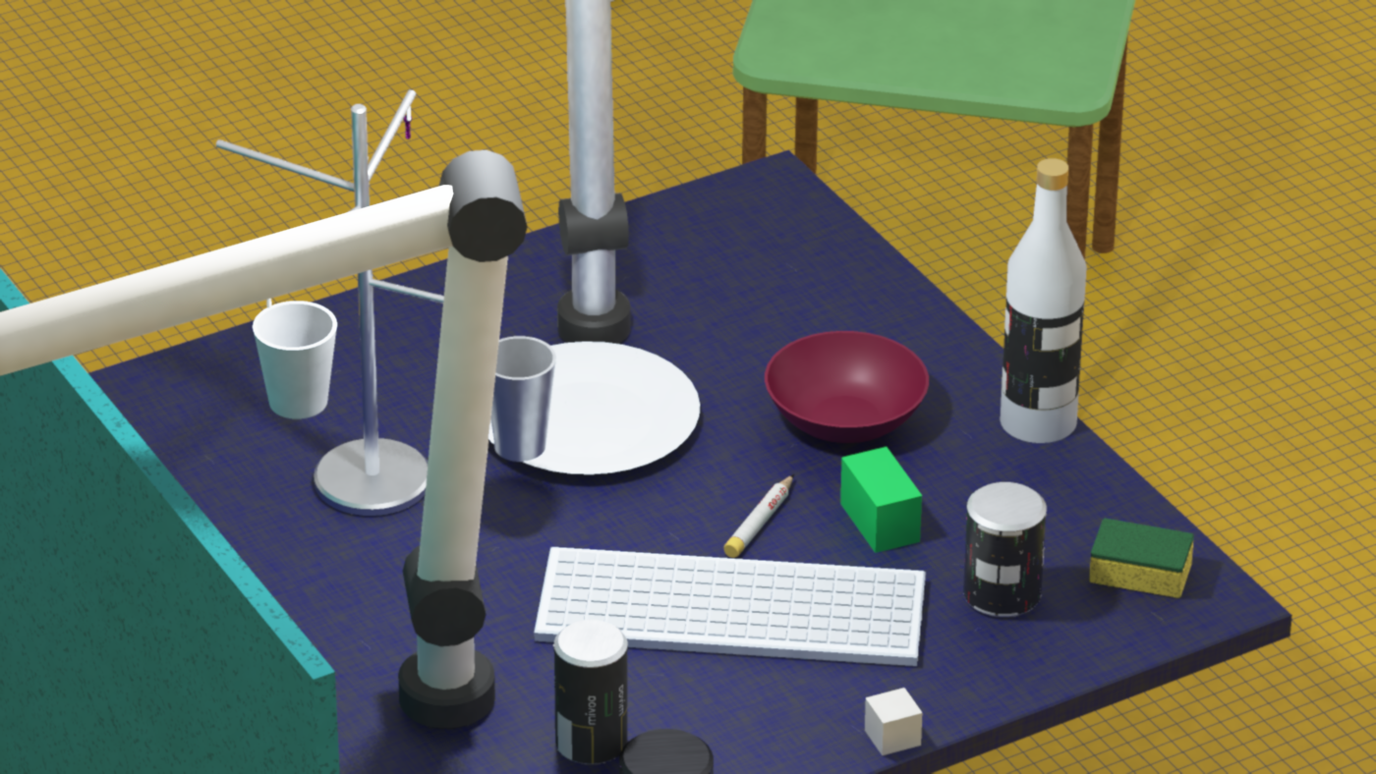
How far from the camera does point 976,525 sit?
4763 mm

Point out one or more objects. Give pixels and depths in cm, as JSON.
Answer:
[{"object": "block", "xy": [892, 721], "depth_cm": 463.1}, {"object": "sponge", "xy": [1141, 558], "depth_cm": 482.9}]

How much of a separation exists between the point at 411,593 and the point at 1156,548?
2.397 feet

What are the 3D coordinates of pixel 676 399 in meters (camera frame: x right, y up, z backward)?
(-0.011, -0.012, -5.071)

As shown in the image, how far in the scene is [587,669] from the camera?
456.7cm

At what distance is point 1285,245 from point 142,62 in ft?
5.012

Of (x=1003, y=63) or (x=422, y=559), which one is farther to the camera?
(x=1003, y=63)

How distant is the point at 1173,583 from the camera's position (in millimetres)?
4829

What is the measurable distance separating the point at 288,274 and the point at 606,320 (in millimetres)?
813

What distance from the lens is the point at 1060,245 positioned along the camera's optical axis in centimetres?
492.1

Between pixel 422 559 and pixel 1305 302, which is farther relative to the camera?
pixel 1305 302

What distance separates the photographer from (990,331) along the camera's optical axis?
6259mm

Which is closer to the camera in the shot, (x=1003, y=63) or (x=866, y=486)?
(x=866, y=486)

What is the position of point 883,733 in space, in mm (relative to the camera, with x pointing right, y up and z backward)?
(177, -314, -4634)

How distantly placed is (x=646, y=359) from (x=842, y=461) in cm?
29.1

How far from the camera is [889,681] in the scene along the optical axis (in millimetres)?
4737

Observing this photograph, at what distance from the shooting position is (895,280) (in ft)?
17.270

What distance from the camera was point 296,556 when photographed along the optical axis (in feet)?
16.024
